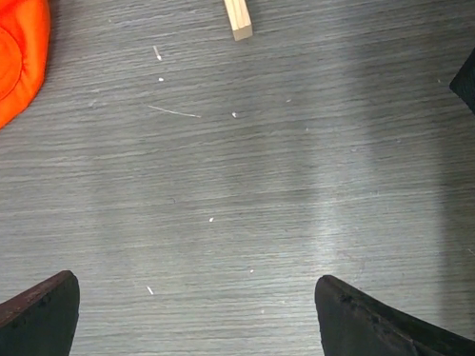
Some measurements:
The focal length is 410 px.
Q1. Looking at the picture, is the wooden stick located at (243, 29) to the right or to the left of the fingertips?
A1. right

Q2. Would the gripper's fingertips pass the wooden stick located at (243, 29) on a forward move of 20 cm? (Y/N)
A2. Y

